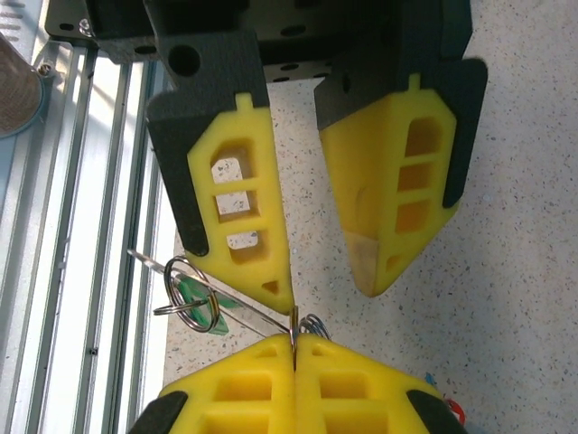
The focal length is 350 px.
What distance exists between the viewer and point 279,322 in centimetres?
28.1

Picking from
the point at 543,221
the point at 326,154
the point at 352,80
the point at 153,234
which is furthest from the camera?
the point at 543,221

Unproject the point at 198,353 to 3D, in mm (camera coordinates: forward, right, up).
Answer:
(265, -69, -100)

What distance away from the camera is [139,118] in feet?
0.98

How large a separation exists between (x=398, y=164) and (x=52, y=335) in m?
0.27

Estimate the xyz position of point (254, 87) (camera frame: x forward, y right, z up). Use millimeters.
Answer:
(77, -8, 29)

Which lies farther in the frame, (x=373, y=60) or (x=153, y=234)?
(x=153, y=234)

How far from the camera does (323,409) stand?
2.30 inches

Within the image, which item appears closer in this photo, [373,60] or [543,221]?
[373,60]

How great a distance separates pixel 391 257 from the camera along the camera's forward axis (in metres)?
0.10

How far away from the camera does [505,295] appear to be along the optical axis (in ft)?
1.04

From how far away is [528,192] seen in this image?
34.4 cm

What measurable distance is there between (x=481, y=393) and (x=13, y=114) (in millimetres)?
431

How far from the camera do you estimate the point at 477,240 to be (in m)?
0.32

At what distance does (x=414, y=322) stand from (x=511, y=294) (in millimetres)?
100

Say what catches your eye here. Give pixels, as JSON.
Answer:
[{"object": "green tag", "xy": [193, 293]}]

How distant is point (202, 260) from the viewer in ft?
0.29

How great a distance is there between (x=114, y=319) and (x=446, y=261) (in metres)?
0.28
